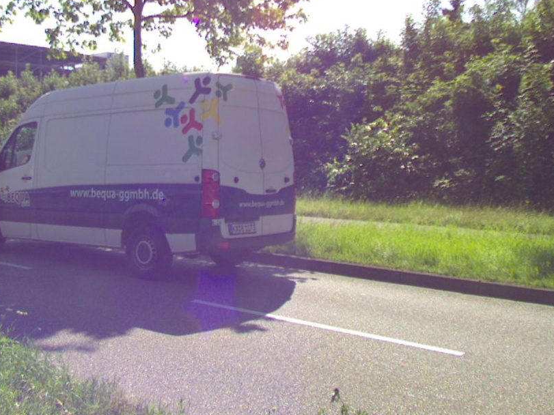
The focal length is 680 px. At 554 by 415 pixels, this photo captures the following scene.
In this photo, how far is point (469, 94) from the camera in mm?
23595

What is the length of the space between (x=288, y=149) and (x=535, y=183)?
14788 millimetres

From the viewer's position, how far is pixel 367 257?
10385mm

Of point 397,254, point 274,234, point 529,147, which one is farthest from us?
point 529,147

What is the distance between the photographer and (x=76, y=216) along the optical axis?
9364 mm

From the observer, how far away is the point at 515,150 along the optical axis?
74.6 ft

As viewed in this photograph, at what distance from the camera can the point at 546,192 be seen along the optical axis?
69.4 feet

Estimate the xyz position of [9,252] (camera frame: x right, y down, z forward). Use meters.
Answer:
(-4.10, 0.70, 10.10)

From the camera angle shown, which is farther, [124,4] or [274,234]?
[124,4]

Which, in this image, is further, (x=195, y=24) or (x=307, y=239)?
(x=195, y=24)

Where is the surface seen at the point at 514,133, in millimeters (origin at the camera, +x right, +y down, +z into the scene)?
(7000, -2220, 21782)

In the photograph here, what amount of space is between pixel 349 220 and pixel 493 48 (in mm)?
20995

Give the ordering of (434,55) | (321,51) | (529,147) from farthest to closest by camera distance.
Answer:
(321,51), (434,55), (529,147)

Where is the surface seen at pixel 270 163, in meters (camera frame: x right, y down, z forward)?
(-0.09, -0.48, 7.68)

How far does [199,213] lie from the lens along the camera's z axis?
8.17 metres

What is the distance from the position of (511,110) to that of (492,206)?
16.1 feet

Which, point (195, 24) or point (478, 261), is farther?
point (195, 24)

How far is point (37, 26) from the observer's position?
16873mm

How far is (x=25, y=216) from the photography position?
394 inches

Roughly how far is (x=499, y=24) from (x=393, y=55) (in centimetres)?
490

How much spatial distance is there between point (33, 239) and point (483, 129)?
17.1 meters

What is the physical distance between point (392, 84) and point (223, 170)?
73.0 feet

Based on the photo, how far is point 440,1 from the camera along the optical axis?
29.9 meters
